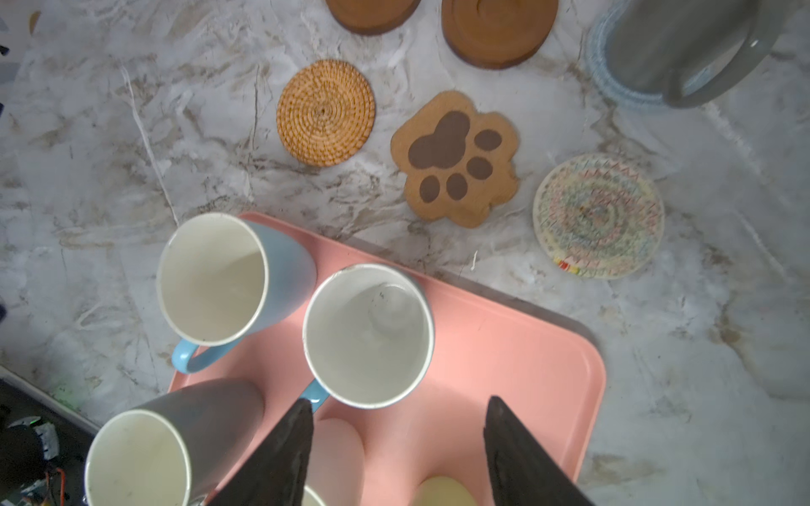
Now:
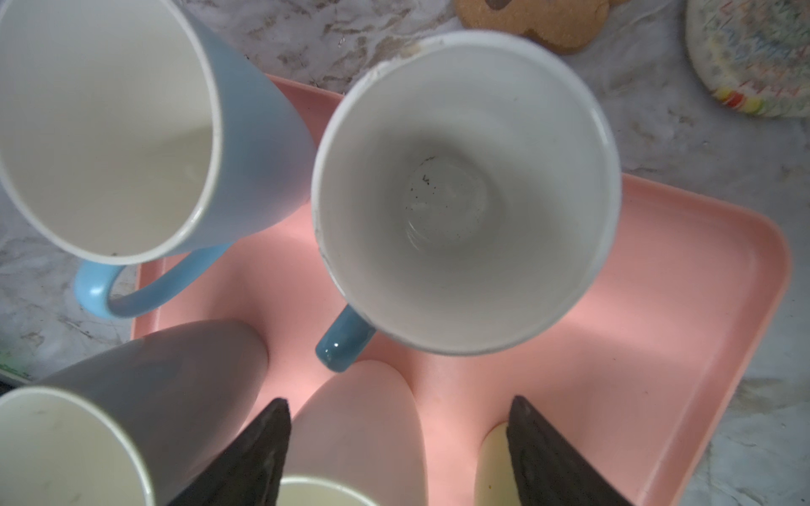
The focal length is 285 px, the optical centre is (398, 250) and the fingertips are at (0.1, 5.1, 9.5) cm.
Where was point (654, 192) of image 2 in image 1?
[521, 316]
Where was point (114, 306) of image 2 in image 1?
[188, 366]
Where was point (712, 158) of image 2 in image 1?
[559, 297]
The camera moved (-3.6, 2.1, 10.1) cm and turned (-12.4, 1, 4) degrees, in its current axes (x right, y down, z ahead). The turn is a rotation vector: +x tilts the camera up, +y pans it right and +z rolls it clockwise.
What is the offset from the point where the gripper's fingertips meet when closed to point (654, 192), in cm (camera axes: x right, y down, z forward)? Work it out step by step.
Match in image 1: (521, 316)
Lens distortion: small
With the camera's turn undone = (521, 316) rotated by (12.4, -1, -4) degrees = (514, 245)
Parallax in x = 514 - 654 = -140 px
Pixels from centre = 514 - 398 = 116 px
Depth = (focal length * move right - pixels from centre * move ahead) / parallax = (285 * (-3.6) - 116 * 10.1) / (-140) = (-1026 - 1171.6) / (-140) = -2197.6 / (-140) = 15.7 cm
Right of the camera ≈ 14.1 cm
Down from the camera ≈ -3.0 cm
From the fingertips = (right, down, depth) - fingertips = (14.1, -3.0, 15.7) - (0.1, 5.1, 9.5) = (14.0, -8.1, 6.2) cm
Would closing now pinch that exact spot? no
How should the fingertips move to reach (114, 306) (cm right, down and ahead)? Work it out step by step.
Match in image 1: (188, 366)
Lens distortion: small
With the camera's turn undone = (188, 366) rotated by (12.4, -1, -4) degrees = (201, 313)
Parallax in x = 201 - 114 = 87 px
Pixels from centre = 201 - 398 = -197 px
Depth = (focal length * move right - pixels from centre * move ahead) / parallax = (285 * (-3.6) - (-197) * 10.1) / 87 = (-1026 - (-1989.7)) / 87 = 963.7 / 87 = 11.1 cm
Right of the camera ≈ -11.1 cm
Down from the camera ≈ 2.0 cm
From the fingertips = (right, down, depth) - fingertips = (-11.1, 2.0, 11.1) - (0.1, 5.1, 9.5) = (-11.2, -3.1, 1.6) cm
Would closing now pinch that exact spot? no
